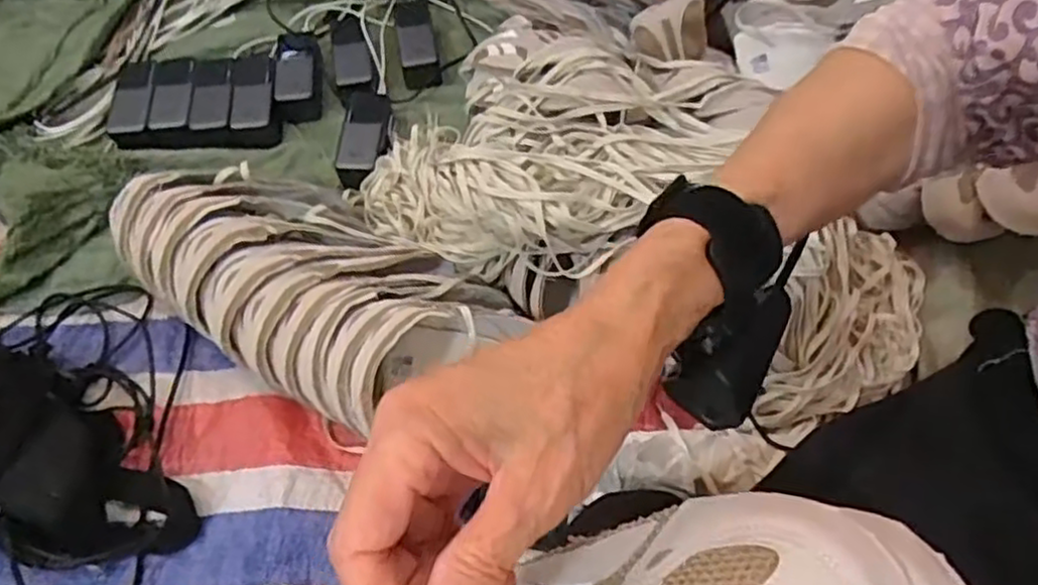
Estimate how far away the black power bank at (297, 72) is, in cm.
97.7
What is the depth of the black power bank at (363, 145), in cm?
93.1
